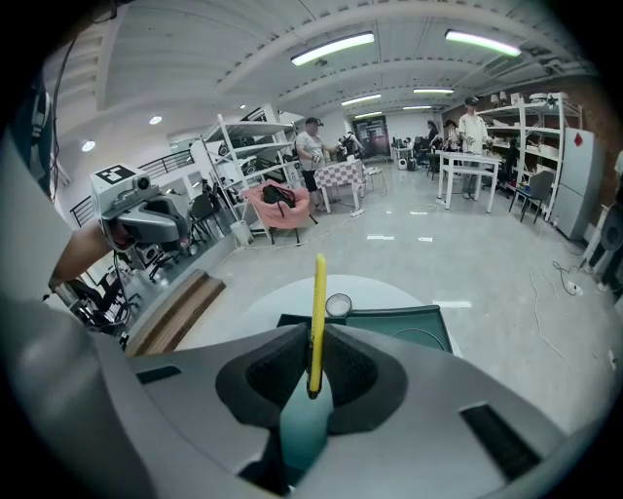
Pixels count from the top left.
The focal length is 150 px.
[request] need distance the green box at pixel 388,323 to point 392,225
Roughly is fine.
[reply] 6 ft.
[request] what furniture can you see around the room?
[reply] a pink chair, white tables, white shelves, a dark chair
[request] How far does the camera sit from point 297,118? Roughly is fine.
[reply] 15 ft.
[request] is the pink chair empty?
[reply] no, there's something dark on it
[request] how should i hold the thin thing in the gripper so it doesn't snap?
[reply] grip it gently and don't bend it
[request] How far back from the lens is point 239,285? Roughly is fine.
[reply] 6 ft.
